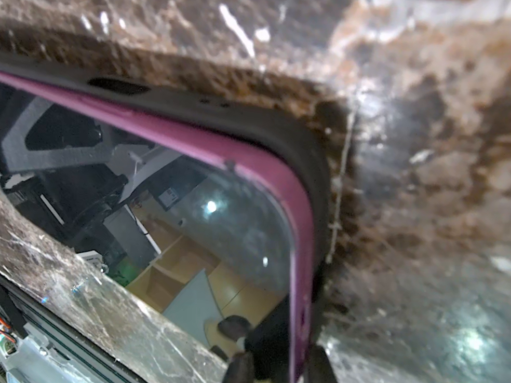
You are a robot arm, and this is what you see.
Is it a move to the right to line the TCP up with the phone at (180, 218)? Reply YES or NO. NO
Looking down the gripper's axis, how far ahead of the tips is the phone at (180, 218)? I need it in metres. 0.016 m forward.
